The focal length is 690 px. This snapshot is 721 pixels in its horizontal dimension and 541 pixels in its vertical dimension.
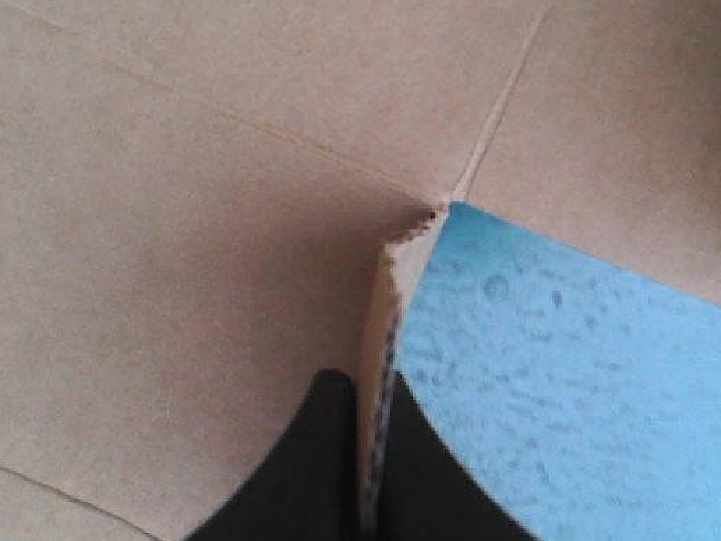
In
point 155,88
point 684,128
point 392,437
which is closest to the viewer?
point 392,437

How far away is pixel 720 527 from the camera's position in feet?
0.907

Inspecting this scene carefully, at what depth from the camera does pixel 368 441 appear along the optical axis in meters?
0.099

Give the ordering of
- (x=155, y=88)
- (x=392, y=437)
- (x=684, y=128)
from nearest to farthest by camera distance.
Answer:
1. (x=392, y=437)
2. (x=155, y=88)
3. (x=684, y=128)

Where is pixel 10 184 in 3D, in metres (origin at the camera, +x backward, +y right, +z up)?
(-0.207, -0.105, 0.026)

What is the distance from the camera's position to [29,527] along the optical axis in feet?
0.727

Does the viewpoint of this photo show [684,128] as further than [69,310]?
Yes

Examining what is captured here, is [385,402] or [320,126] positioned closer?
[385,402]

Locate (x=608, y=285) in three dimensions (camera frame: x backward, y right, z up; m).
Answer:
(-0.257, 0.091, -0.005)

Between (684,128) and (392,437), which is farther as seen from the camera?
(684,128)

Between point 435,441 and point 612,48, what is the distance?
0.201 metres

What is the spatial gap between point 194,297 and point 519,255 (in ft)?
0.376

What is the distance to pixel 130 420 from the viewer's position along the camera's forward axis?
22.4 centimetres

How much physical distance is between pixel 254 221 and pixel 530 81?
0.109m

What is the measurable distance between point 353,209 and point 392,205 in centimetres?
1.4

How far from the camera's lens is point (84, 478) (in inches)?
8.77

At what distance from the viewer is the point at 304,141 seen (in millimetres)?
226

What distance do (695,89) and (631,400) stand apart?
0.118 metres

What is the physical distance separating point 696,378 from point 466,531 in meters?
0.226

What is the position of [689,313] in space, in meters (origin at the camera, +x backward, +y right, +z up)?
(-0.264, 0.124, -0.016)

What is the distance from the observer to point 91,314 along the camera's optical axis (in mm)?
217

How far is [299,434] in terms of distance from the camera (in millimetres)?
95

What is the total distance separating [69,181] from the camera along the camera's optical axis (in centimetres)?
21.0
